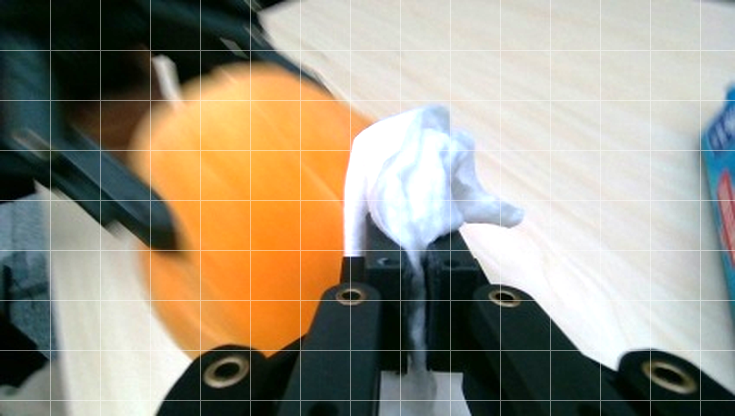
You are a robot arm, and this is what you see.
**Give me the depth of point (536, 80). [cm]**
~32.0 cm.

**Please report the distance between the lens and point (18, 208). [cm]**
~135.2 cm.

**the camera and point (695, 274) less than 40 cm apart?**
Yes.

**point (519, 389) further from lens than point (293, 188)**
No.

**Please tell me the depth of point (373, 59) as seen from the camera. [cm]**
~38.1 cm.

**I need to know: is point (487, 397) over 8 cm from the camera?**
No.

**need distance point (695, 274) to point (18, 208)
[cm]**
~184.2 cm.

